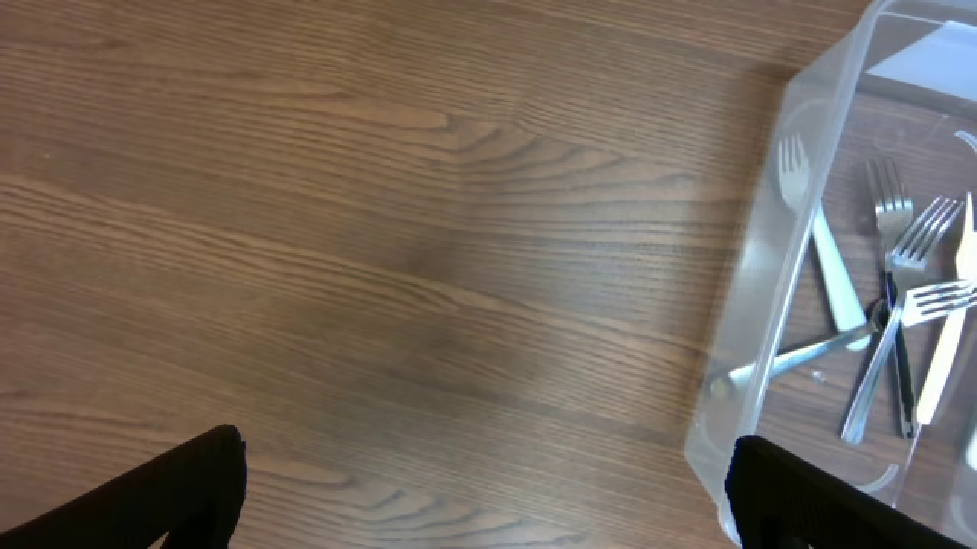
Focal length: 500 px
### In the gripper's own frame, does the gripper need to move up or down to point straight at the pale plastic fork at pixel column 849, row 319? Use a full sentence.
For pointing at the pale plastic fork at pixel column 849, row 319, the required vertical shift in the end effector's frame is down.

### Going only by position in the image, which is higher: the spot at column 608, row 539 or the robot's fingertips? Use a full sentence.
In the image, the robot's fingertips appear higher than the spot at column 608, row 539.

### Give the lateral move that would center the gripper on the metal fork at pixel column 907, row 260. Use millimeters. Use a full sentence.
To line the gripper up with the metal fork at pixel column 907, row 260, it needs to move 306 mm right.

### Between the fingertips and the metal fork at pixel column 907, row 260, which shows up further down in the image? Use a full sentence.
The fingertips are further down in the image.

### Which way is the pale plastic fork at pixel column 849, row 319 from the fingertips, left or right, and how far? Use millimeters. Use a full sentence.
With respect to the gripper tips, the lateral displacement of the pale plastic fork at pixel column 849, row 319 is 262 mm right.

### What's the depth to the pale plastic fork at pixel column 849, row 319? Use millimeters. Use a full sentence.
The estimated depth of the pale plastic fork at pixel column 849, row 319 from the camera is 357 mm.

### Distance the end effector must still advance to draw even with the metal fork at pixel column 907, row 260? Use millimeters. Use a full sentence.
Measured along the approach axis, the fingertips are short of the metal fork at pixel column 907, row 260 by 258 mm.

